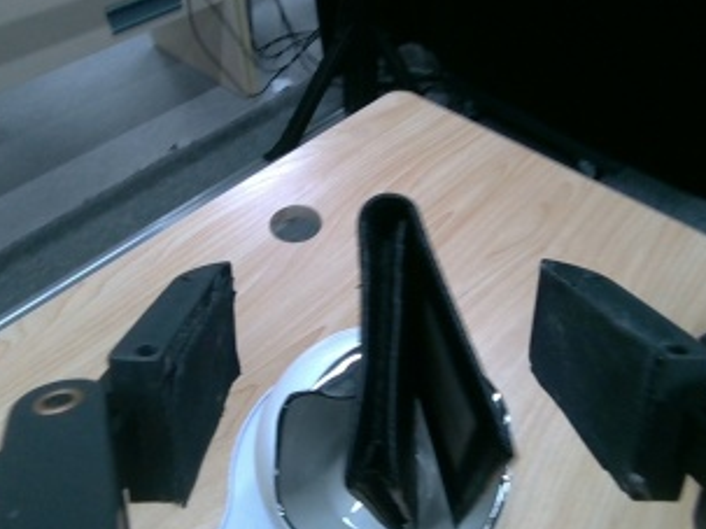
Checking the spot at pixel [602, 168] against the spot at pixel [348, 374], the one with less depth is the spot at pixel [348, 374].
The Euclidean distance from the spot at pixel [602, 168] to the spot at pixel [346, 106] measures 2.4 feet.
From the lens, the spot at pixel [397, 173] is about 1.7 feet away.
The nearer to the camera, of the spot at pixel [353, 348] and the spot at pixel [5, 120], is the spot at pixel [353, 348].
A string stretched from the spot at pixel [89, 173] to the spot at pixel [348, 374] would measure 4.6 feet.
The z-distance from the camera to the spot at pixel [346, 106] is 5.0 feet.
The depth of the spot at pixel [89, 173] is 4.6 feet.
